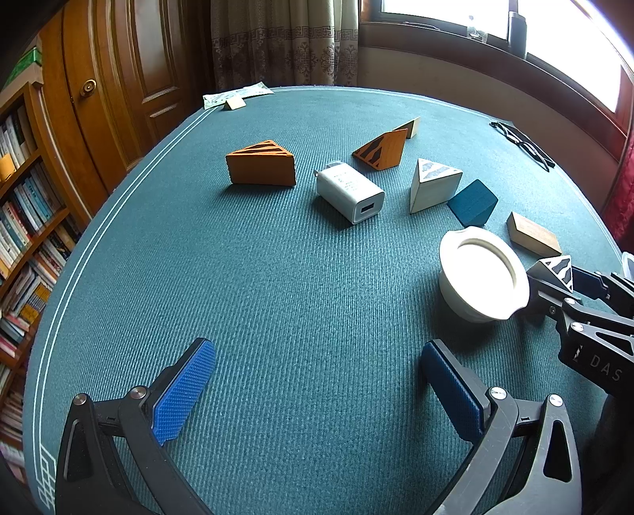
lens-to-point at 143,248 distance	15.4 cm
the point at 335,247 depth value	15.2 cm
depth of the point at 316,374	10.6 cm
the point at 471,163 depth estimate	23.4 cm
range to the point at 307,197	18.2 cm
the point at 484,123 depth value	36.9 cm
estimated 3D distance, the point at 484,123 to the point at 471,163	29.6 cm
